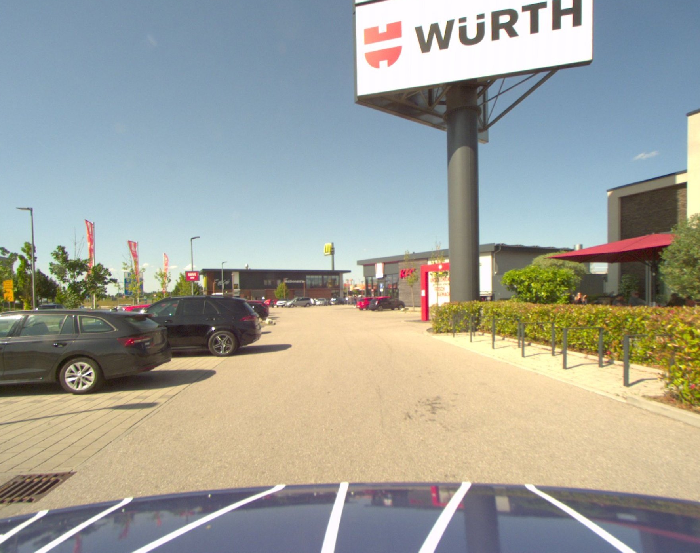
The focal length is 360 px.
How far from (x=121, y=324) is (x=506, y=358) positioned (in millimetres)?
8416

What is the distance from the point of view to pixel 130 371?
608cm

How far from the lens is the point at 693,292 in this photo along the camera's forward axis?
639 centimetres

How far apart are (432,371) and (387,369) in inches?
40.4

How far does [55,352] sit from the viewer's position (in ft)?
19.2

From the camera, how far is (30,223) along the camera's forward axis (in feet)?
68.8

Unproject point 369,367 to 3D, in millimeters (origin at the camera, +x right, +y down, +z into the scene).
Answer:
(454, 2172, 8356)

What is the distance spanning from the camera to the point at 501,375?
7.17 m

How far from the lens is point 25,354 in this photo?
577cm

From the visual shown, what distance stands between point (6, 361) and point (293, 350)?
7.14 metres

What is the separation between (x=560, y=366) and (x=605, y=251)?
5.91 metres

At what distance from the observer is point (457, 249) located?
14.5 m

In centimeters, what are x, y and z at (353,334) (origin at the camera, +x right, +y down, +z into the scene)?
(17, 263, 1608)

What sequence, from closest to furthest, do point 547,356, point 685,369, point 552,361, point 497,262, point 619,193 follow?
point 685,369
point 552,361
point 547,356
point 619,193
point 497,262

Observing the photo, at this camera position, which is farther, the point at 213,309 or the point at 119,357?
the point at 213,309

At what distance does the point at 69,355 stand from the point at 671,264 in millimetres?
10789

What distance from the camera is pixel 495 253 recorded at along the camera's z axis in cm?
3174

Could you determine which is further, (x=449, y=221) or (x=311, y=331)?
(x=311, y=331)

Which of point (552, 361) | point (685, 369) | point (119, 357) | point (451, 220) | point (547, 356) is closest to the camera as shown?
point (685, 369)

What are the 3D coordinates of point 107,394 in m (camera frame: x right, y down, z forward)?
(-4.55, 2.21, 6.53)

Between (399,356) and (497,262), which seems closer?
(399,356)

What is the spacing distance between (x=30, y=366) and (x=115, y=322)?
1.38m

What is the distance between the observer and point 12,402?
6092mm
